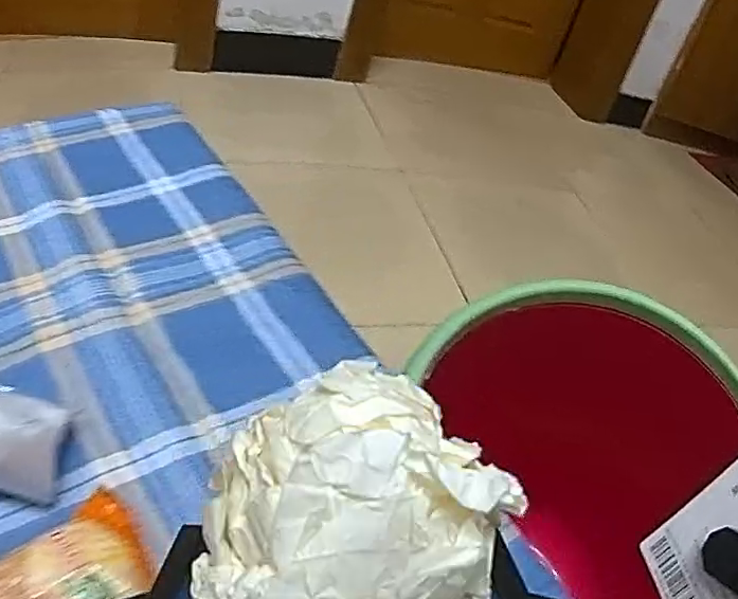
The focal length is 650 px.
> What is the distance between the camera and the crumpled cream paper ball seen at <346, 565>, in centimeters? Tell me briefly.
The crumpled cream paper ball seen at <346, 565> lies at roughly 8.7 cm from the camera.
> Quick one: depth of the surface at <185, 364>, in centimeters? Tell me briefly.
The distance from the camera to the surface at <185, 364> is 24.8 cm.
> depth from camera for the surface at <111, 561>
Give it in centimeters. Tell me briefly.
Along the camera's viewing axis, the surface at <111, 561> is 16.3 cm out.
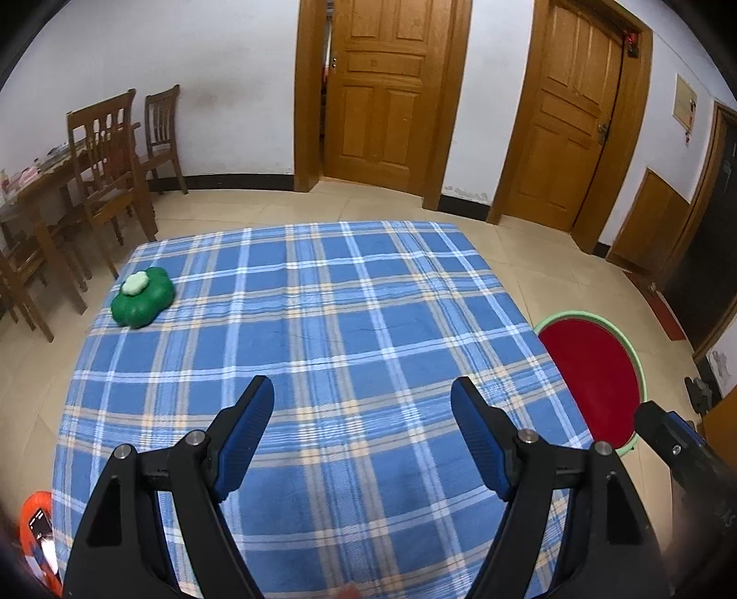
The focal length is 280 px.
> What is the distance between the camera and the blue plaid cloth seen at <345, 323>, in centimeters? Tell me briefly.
The blue plaid cloth seen at <345, 323> lies at roughly 29.1 cm from the camera.
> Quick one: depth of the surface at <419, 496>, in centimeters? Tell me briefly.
The distance from the camera to the surface at <419, 496> is 17.3 cm.
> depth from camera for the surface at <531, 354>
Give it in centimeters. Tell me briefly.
Along the camera's viewing axis, the surface at <531, 354> is 27.5 cm out.
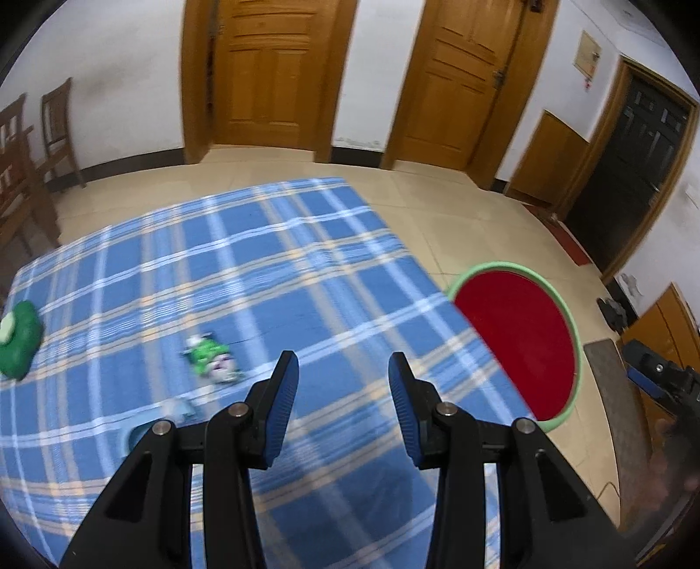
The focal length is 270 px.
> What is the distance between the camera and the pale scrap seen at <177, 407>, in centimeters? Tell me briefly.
The pale scrap seen at <177, 407> lies at roughly 15.0 cm from the camera.
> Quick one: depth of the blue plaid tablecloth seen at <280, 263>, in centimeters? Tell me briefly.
The distance from the camera to the blue plaid tablecloth seen at <280, 263> is 25.2 cm.
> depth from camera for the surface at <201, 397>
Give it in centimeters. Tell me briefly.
Along the camera's viewing axis, the surface at <201, 397> is 16.0 cm out.
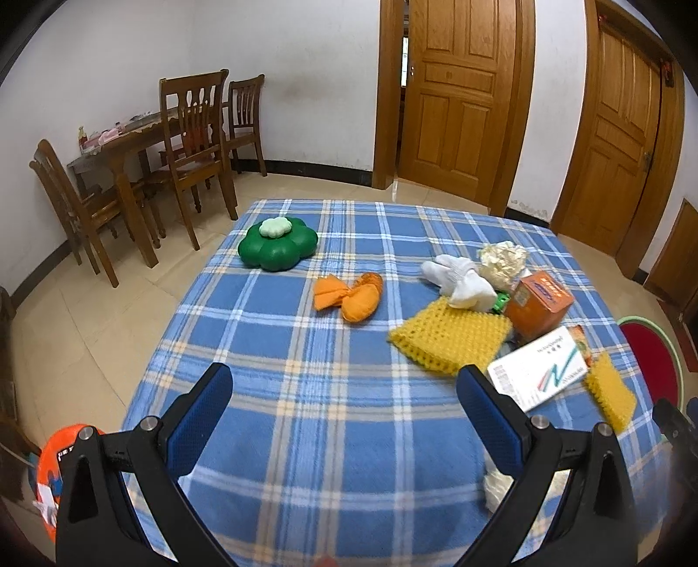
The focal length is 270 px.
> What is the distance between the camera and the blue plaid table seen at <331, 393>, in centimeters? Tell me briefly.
The blue plaid table seen at <331, 393> lies at roughly 19.3 cm from the camera.
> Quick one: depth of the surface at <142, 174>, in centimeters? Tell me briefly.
The distance from the camera to the surface at <142, 174> is 179.7 cm.
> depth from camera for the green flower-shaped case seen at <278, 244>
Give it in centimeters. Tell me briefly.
Along the camera's viewing axis, the green flower-shaped case seen at <278, 244> is 29.0 cm out.
